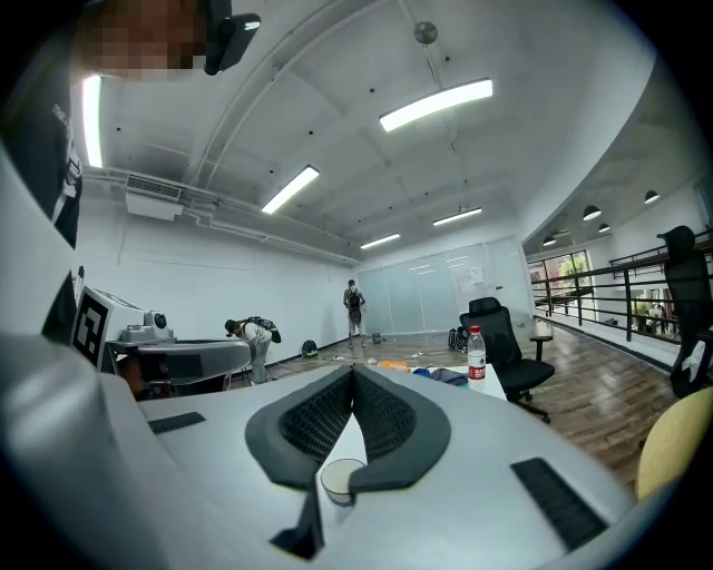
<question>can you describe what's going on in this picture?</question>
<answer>it's a fisheye view of a big white room with a wood-look floor, long ceiling lights and a railing along the right side. a dark gripper sits up front, with a red-capped bottle on a white table and black office chairs beyond it. two people wearing backpacks are further back, one standing and one bending over, and part of another person shows at the top left.</answer>
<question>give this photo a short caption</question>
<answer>a gripper's wide-angle view of people with backpacks at work in a bright white room.</answer>
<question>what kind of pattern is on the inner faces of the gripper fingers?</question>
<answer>they have a dark mesh-like texture full of small holes.</answer>
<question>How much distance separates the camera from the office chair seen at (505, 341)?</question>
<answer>4.0 feet.</answer>
